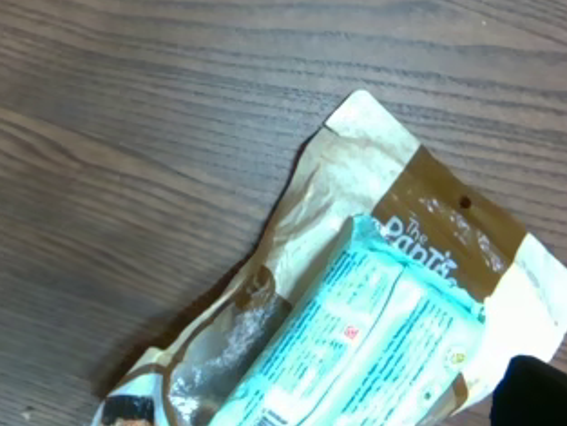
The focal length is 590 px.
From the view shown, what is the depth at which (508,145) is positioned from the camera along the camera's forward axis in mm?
325

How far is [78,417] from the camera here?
11.76 inches

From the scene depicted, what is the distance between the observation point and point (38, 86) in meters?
0.275

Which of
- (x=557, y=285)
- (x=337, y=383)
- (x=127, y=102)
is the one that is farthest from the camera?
(x=557, y=285)

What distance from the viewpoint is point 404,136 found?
311 mm

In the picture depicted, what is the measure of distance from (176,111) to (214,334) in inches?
4.35

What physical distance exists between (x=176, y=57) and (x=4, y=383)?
190mm

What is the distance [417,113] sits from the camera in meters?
0.314

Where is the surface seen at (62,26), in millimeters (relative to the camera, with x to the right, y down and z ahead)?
(-109, -93, 274)

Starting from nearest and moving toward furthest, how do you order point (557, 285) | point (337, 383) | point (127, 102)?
1. point (337, 383)
2. point (127, 102)
3. point (557, 285)

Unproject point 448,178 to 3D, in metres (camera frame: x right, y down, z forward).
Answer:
(0.081, -0.018, 0.313)

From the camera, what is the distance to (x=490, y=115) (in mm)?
321

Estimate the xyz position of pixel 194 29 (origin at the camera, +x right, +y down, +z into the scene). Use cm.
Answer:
(-4.5, -9.1, 28.7)

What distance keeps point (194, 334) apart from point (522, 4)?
235 millimetres

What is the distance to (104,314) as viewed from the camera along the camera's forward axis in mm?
295

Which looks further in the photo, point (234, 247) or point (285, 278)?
point (234, 247)

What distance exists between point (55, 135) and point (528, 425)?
24.8 cm

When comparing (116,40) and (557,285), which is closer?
(116,40)

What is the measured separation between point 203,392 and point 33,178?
133 mm

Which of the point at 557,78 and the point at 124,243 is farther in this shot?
the point at 557,78

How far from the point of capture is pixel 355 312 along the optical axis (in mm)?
267

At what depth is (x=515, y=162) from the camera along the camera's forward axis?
32.7 cm

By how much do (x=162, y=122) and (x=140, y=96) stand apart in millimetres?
17
